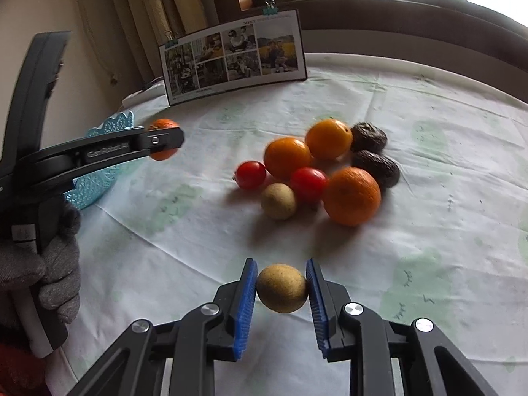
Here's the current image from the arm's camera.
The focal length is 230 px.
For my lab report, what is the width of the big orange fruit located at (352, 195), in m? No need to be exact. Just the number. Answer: 0.04
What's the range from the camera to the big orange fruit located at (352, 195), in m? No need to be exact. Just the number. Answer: 0.14
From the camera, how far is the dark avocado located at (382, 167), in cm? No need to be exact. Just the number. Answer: 16
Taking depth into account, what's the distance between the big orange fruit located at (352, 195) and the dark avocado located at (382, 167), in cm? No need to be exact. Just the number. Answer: 4
